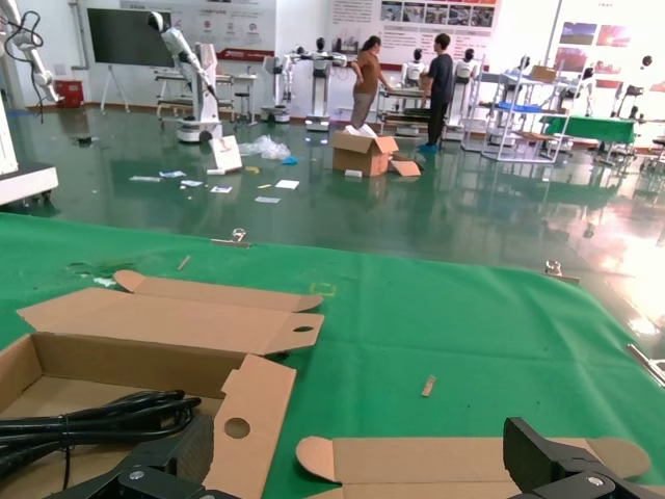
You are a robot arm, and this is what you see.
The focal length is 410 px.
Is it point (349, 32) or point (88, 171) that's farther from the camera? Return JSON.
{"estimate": "point (349, 32)"}

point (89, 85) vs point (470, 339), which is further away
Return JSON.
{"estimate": "point (89, 85)"}

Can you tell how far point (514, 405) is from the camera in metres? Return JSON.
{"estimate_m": 0.43}

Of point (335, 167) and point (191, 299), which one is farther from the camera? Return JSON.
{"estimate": "point (335, 167)"}

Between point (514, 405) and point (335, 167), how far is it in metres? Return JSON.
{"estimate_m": 4.18}

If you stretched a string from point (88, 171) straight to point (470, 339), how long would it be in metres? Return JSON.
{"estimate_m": 4.25}

